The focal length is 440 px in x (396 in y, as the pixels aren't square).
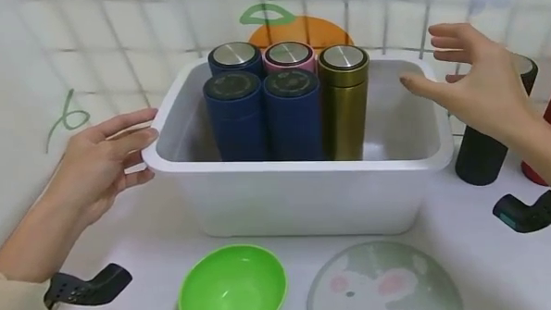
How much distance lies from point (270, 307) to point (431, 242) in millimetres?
216

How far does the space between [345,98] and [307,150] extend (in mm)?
89

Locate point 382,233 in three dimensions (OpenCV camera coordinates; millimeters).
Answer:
(140, 113, 585)

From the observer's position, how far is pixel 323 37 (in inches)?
22.42

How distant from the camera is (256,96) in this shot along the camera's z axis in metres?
0.499

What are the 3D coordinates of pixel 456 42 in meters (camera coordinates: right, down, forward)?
(0.174, -0.121, 0.401)

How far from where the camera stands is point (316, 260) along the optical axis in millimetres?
576

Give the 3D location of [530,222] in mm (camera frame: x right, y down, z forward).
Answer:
(217, 66, 363)

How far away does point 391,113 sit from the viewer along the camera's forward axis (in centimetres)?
63.9

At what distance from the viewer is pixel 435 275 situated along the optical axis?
54.1 centimetres

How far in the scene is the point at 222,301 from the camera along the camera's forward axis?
508 millimetres

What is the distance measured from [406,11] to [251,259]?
1.226 ft

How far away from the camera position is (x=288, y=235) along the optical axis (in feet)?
1.950

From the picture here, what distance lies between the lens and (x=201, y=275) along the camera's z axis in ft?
1.697

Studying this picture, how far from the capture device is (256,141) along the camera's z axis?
56.1 cm

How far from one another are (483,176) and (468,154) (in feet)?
0.137
